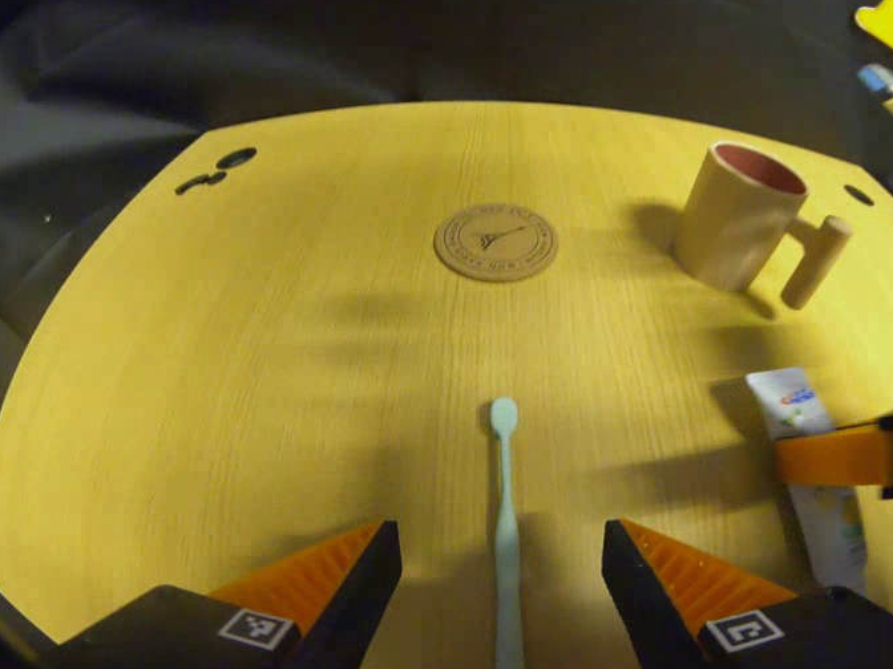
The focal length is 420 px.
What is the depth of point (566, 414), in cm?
22.6
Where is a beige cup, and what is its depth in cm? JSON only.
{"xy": [746, 202], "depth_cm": 22.5}
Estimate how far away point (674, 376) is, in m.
0.24
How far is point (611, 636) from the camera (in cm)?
15.0
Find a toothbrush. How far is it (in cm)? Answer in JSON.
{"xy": [502, 410], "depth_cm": 22.0}
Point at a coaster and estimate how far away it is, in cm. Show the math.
Location: (497, 242)
Edges: (435, 242), (557, 242)
Apparent size = 557 − 435 = 122 px
True size ≈ 9.2 cm
Depth = focal length × true size ÷ apparent size = 420 × 9.2 ÷ 122 = 31.7 cm
